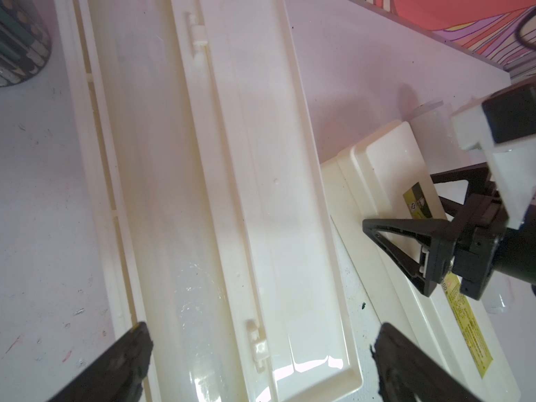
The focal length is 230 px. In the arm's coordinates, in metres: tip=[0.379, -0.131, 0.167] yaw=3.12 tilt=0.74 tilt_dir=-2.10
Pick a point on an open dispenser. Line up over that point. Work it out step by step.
Open dispenser: pixel (267, 179)
Going straight down, the gripper lands at: (198, 282)
Offset right in the picture ≈ 0.033 m
Offset up in the picture ≈ 0.080 m
Picture right, in the arm's axes = (cos(yaw), sin(yaw)) = (cos(3.12), sin(3.12)) = (-1.000, 0.022)
Picture up, in the arm's axes = (-sin(yaw), cos(yaw)) = (-0.022, -1.000)
Move = offset right · picture right + offset up · picture up = 0.033 · (-1.000, 0.022) + 0.080 · (-0.022, -1.000) = (-0.035, -0.079) m
Target = tip + move = (0.379, -0.131) + (-0.035, -0.079) = (0.344, -0.210) m
Length of the move = √((-0.035)² + (-0.079)²) = 0.086 m
Already lined up (within 0.02 m)? 0.086 ≥ 0.02, so no
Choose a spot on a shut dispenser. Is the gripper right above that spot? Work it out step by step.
Shut dispenser: pixel (390, 150)
Going straight down, the gripper lands at: (198, 282)
Offset right in the picture ≈ 0.176 m
Offset up in the picture ≈ 0.125 m
Picture right, in the arm's axes = (cos(yaw), sin(yaw)) = (cos(3.12), sin(3.12)) = (-1.000, 0.022)
Picture up, in the arm's axes = (-sin(yaw), cos(yaw)) = (-0.022, -1.000)
Move = offset right · picture right + offset up · picture up = 0.176 · (-1.000, 0.022) + 0.125 · (-0.022, -1.000) = (-0.179, -0.121) m
Target = tip + move = (0.379, -0.131) + (-0.179, -0.121) = (0.200, -0.252) m
Length of the move = √((-0.179)² + (-0.121)²) = 0.216 m
Lined up (within 0.02 m)? 0.216 ≥ 0.02, so no
